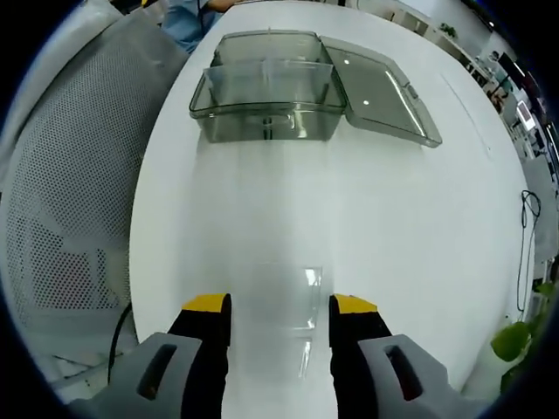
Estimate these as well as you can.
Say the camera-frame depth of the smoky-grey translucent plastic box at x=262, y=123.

125 mm.

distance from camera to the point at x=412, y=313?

116 mm.

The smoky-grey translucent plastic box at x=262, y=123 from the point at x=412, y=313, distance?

205 mm.

